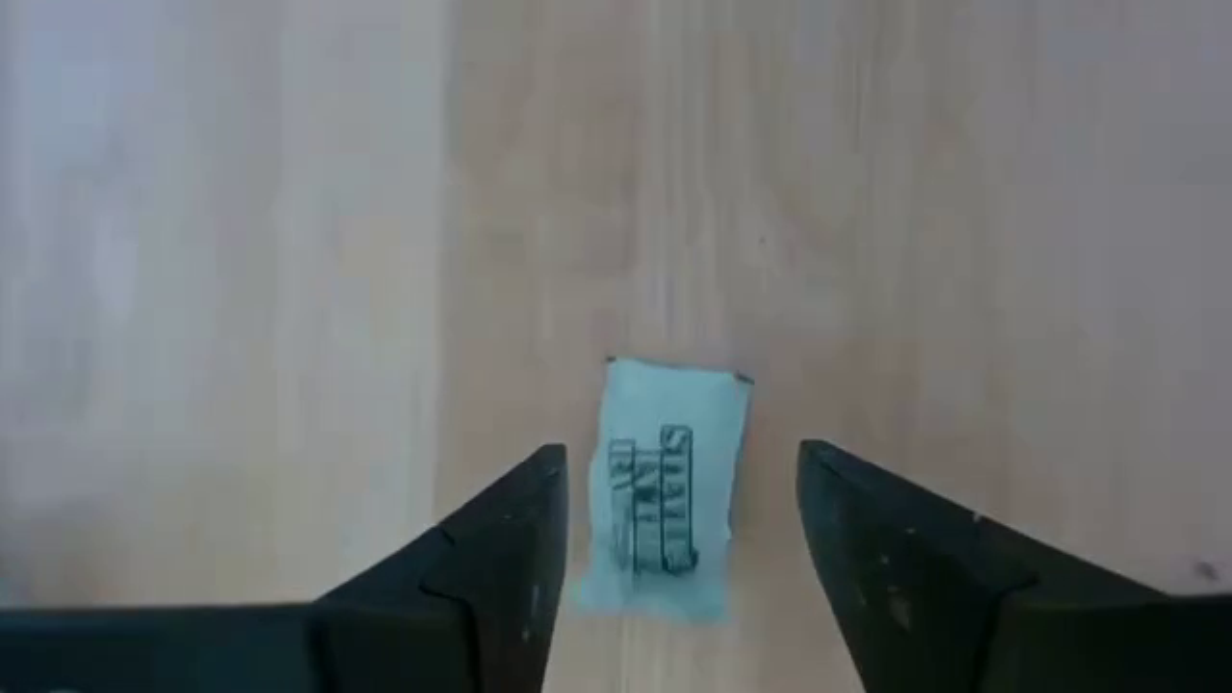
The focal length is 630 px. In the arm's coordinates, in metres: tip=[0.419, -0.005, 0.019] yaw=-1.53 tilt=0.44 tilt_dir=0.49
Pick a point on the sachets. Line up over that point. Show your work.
Sachets: pixel (661, 491)
Spot straight below the gripper: (690, 450)
Offset right in the picture: about -0.006 m
Offset up in the picture: about -0.009 m
Picture right, in the arm's axes = (cos(yaw), sin(yaw)) = (cos(-1.53), sin(-1.53)) = (0.041, -0.999)
Picture up, in the arm's axes = (-sin(yaw), cos(yaw)) = (0.999, 0.041)
Move = offset right * picture right + offset up * picture up = -0.006 * (0.041, -0.999) + (-0.009) * (0.999, 0.041) = (-0.009, 0.006) m
Goal = tip + move = (0.419, -0.005) + (-0.009, 0.006) = (0.410, 0.001) m
Distance to move = sqrt((-0.009)^2 + 0.006^2) = 0.011 m
Already lined up (within 0.02 m)? 0.011 < 0.02, so yes
